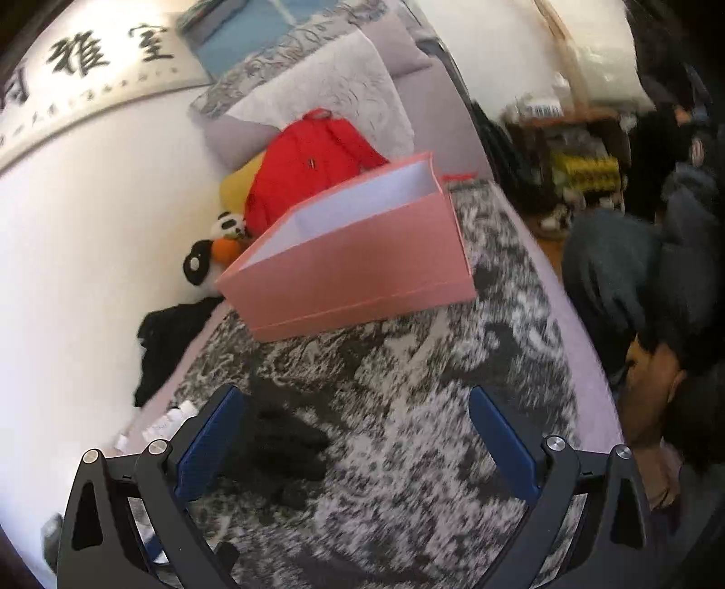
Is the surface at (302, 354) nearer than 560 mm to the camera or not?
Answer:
yes
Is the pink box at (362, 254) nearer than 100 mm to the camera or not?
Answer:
no
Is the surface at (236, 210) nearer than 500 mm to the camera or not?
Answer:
no
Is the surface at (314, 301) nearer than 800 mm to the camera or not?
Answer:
yes
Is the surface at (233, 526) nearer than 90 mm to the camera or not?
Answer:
no
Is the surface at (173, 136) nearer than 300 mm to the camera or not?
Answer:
no
